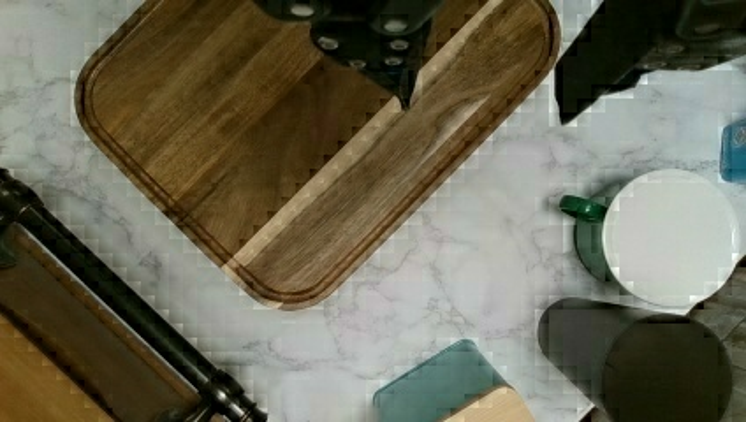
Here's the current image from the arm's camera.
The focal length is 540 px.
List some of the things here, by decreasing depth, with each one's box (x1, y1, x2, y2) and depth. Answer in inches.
1. wooden cutting board: [76, 0, 560, 309], 20.0 in
2. green mug: [560, 195, 616, 281], 18.6 in
3. blue plastic object: [373, 339, 507, 422], 18.6 in
4. white round lid: [602, 169, 741, 306], 18.0 in
5. black metal rail: [0, 169, 267, 422], 17.1 in

